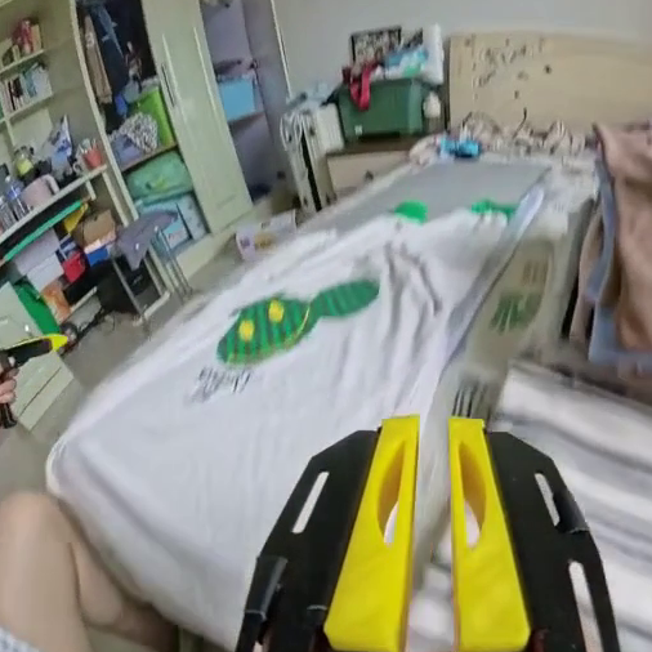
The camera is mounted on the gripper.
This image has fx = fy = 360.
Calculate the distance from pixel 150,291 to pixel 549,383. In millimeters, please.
About 2330 millimetres.
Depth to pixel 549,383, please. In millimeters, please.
About 312 millimetres.
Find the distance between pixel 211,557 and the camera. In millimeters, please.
About 297 millimetres.
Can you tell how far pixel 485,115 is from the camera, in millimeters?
About 1748 millimetres.
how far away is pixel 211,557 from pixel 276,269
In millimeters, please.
About 590 millimetres.
